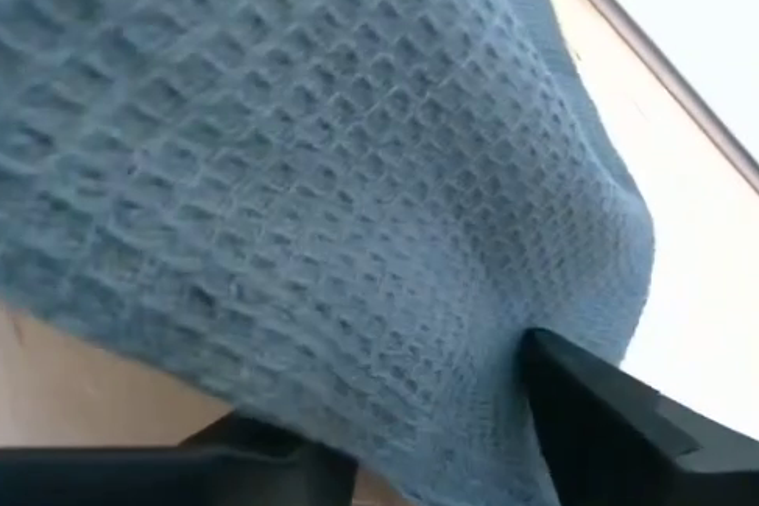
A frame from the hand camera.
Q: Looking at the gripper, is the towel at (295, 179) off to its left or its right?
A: left
